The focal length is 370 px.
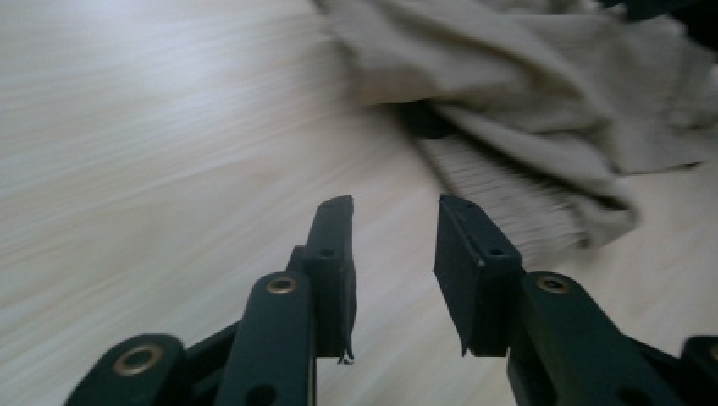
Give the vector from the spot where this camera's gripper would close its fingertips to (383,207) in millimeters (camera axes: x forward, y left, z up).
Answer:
(80, -3, 5)

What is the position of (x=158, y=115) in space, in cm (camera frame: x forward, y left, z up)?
(20.4, 11.2, 4.9)

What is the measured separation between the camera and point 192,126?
0.20m

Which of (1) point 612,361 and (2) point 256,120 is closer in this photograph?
(1) point 612,361

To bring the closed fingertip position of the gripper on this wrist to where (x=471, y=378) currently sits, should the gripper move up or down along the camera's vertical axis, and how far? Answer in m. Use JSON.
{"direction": "down", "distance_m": 0.063}

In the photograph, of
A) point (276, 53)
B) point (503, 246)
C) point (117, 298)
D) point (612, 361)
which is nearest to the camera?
point (612, 361)

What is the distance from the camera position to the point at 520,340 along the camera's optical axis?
73 millimetres

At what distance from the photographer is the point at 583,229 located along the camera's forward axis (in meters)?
0.19

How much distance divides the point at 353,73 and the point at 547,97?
0.13 metres

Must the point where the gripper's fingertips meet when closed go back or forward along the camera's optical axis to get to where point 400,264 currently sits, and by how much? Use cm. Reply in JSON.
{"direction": "forward", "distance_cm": 6.1}

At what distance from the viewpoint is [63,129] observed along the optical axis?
0.19 metres

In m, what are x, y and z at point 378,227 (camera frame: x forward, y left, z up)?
(0.185, -0.010, -0.012)

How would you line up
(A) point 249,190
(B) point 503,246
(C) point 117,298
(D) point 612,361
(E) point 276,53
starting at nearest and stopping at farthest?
(D) point 612,361
(B) point 503,246
(C) point 117,298
(A) point 249,190
(E) point 276,53

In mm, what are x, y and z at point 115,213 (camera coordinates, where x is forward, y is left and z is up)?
(164, 109, -5)

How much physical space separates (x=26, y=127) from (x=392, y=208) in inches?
7.42

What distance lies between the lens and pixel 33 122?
0.607ft

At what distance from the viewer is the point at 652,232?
219mm

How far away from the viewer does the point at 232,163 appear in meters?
0.19

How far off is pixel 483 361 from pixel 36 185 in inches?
8.35

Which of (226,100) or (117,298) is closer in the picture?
(117,298)

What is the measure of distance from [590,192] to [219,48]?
251 mm

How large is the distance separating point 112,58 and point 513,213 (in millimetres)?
254

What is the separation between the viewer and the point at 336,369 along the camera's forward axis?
5.56 inches

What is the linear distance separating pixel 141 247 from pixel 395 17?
188mm

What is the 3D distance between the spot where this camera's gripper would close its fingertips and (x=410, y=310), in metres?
0.06

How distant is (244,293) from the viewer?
0.507ft

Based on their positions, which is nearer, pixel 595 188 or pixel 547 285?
pixel 547 285
